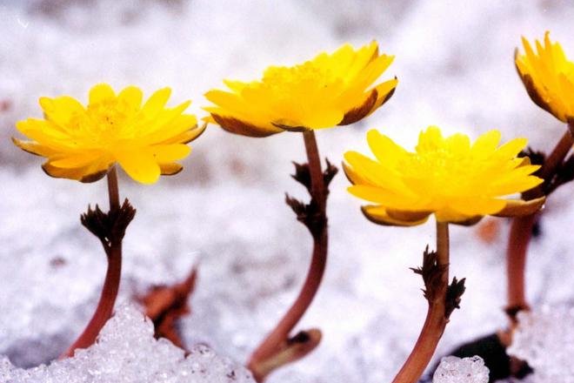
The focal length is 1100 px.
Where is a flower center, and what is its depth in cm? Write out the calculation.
Pixel: (298, 79)
Opposite edges: (263, 82), (338, 77)
Size in pixels = √((338 - 263)² + (82 - 77)²) = 75 px
Actual size ≈ 1.4 cm
Distance = focal length × actual size / size in pixels = 1100 × 1.4 / 75 = 20.5 cm
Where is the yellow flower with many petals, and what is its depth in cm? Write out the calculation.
Pixel: (441, 179)
Opposite edges: (349, 178), (540, 179)
Size in pixels = √((540 - 349)² + (179 - 178)²) = 191 px
Actual size ≈ 3.1 cm
Distance = focal length × actual size / size in pixels = 1100 × 3.1 / 191 = 17.9 cm
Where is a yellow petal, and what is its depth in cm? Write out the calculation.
Pixel: (388, 218)
Opposite edges: (360, 208), (425, 221)
Size in pixels = √((425 - 360)² + (221 - 208)²) = 66 px
Actual size ≈ 1.1 cm
Distance = focal length × actual size / size in pixels = 1100 × 1.1 / 66 = 18.3 cm
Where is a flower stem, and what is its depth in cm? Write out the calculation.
Pixel: (311, 282)
Opposite edges: (263, 381), (313, 131)
Size in pixels = √((313 - 263)² + (381 - 131)²) = 255 px
Actual size ≈ 5.5 cm
Distance = focal length × actual size / size in pixels = 1100 × 5.5 / 255 = 23.7 cm
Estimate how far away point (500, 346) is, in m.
0.245
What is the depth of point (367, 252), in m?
0.317
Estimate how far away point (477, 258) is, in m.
0.310
